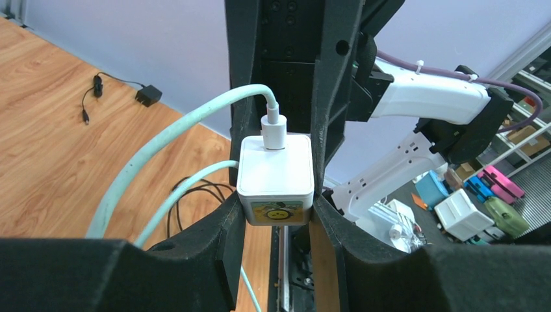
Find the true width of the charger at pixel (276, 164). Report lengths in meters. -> 0.031
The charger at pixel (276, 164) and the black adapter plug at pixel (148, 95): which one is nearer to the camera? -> charger
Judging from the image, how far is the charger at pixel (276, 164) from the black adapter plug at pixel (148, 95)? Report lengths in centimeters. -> 60.9
